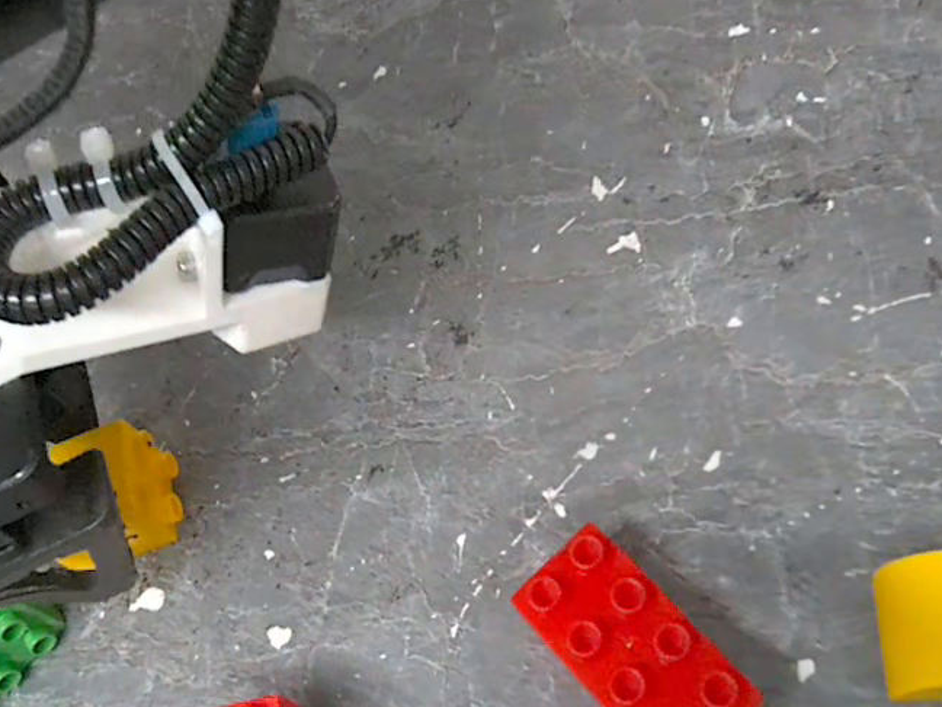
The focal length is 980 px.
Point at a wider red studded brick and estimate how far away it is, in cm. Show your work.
Pixel: (621, 636)
Edge pixels: (594, 695), (680, 612)
Span in the image = √((680 - 594)² + (695 - 612)²) = 120 px
Physical span ≈ 3.0 cm
Depth = focal length × physical span / span in the image = 980 × 3.0 / 120 = 24.5 cm
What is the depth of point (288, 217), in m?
0.231
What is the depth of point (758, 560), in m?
0.281
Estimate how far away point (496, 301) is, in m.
0.341
